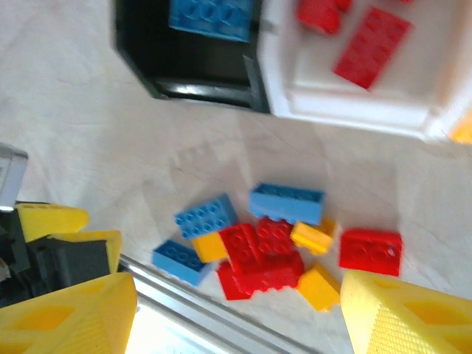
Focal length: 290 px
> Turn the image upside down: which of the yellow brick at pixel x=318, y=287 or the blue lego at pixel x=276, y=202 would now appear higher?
the yellow brick
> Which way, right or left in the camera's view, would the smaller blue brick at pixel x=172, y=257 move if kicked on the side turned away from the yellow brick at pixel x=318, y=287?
right
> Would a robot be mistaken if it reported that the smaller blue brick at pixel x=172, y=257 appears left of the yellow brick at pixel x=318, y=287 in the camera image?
no
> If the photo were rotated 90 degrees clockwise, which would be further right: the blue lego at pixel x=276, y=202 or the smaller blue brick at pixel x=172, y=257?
the blue lego
